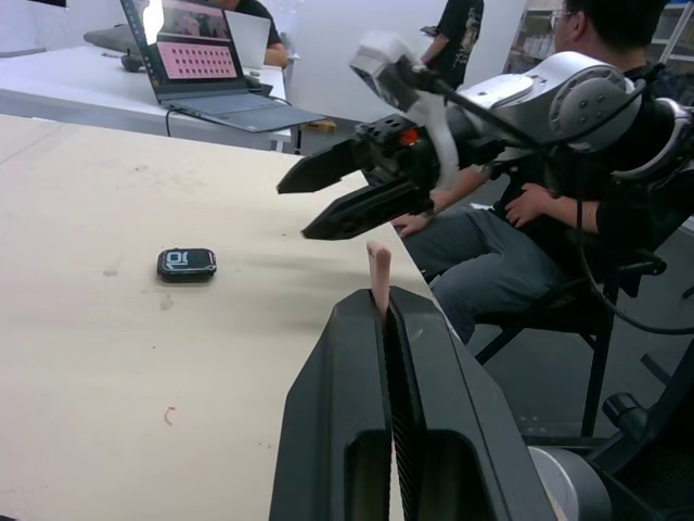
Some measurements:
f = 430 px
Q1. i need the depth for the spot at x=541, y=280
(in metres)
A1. Depth: 0.939m.

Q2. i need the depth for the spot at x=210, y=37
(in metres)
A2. Depth: 0.994m.

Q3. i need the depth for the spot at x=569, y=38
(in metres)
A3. Depth: 0.891m.

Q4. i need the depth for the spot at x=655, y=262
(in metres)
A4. Depth: 0.875m.

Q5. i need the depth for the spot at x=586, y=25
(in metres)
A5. Depth: 0.869m.

